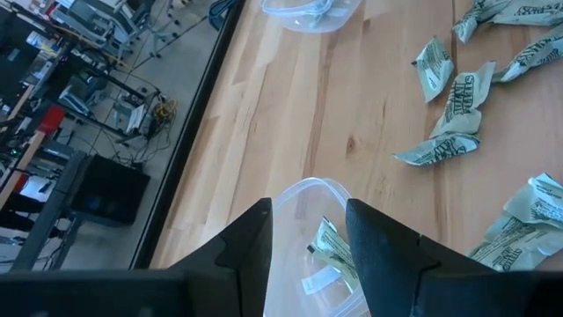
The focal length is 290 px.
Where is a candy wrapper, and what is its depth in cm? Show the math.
Position in the image: (433, 62)
Endpoints: (418, 73), (451, 62)
Size in pixels = sqrt((451 - 418)^2 + (73 - 62)^2) = 35 px
Actual size: about 2.5 cm
Depth = focal length * actual size / size in pixels = 290 * 2.5 / 35 = 20.7 cm
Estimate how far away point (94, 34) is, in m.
3.50
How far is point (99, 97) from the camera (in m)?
3.28
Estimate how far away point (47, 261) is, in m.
2.49
